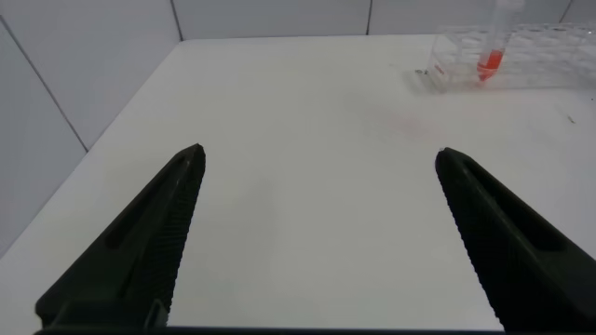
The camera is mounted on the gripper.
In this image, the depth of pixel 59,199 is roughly 31.5 cm.
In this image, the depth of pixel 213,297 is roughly 23.4 cm.
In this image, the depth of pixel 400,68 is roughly 50.4 cm.
